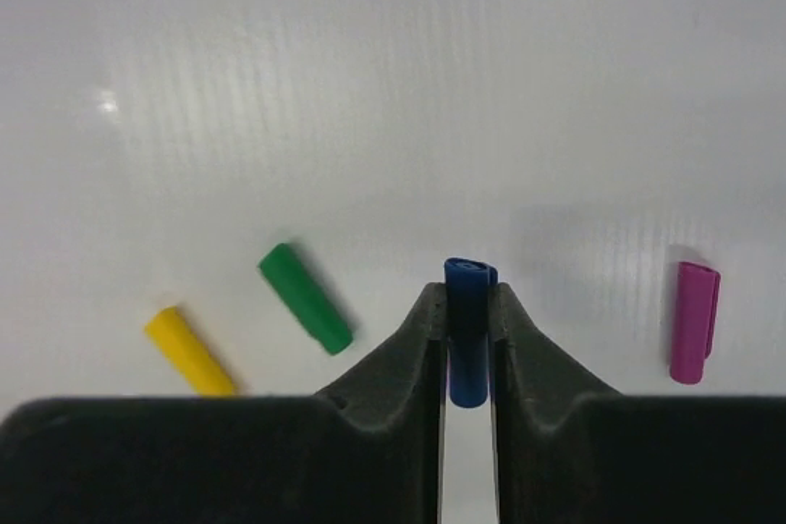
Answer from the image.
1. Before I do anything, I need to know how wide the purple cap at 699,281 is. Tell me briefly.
The real width of the purple cap at 699,281 is roughly 12 mm.
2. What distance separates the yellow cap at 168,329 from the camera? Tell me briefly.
The estimated depth of the yellow cap at 168,329 from the camera is 195 mm.
